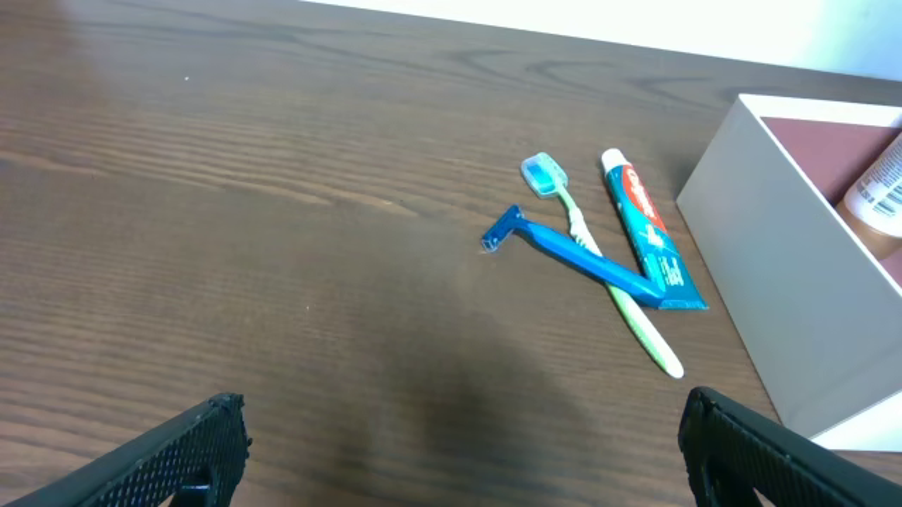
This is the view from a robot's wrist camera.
For the box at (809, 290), what's the left/right correction for the gripper?
17.3 cm right
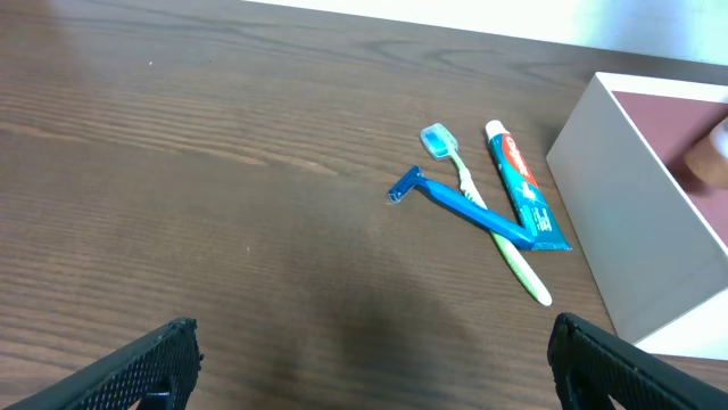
For the bottle, what's the left/right correction for the gripper?
28.2 cm right
